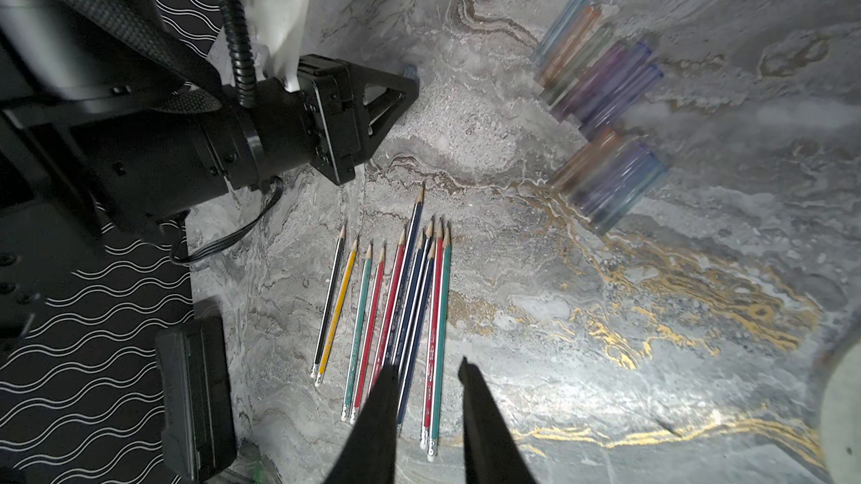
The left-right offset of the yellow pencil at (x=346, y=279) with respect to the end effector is 9.5 cm left.
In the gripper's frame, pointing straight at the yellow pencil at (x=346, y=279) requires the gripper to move down.
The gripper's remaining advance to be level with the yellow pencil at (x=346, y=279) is 20.3 cm.
